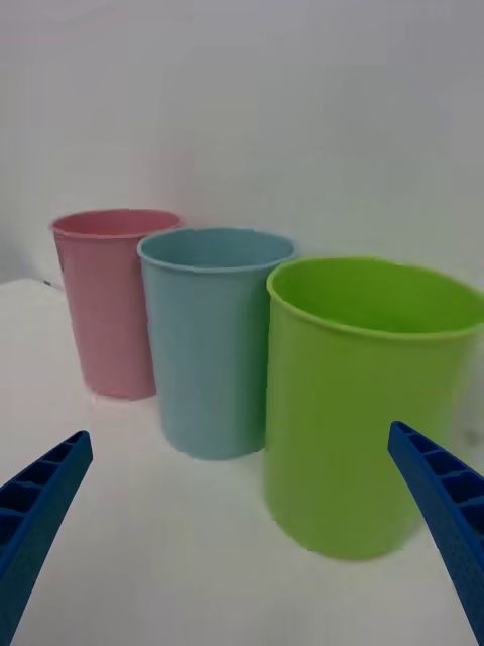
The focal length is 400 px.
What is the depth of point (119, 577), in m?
0.32
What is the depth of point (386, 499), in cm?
30.3
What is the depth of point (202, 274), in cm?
33.5
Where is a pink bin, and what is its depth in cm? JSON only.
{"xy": [100, 263], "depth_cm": 43.9}
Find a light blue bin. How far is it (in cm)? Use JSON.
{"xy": [209, 308], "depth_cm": 35.1}
